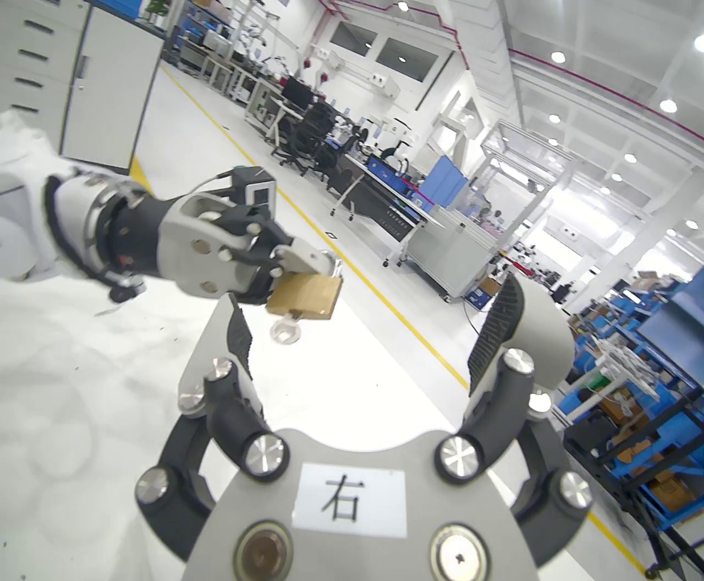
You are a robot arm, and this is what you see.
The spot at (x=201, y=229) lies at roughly 0.163 meters from the camera.
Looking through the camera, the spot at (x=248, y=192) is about 0.250 meters away.
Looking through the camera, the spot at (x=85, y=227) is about 0.155 meters away.
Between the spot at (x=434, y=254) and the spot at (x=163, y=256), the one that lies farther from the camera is the spot at (x=434, y=254).
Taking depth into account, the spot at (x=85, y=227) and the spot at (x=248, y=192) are 0.130 meters apart.
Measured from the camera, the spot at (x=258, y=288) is 0.199 meters away.
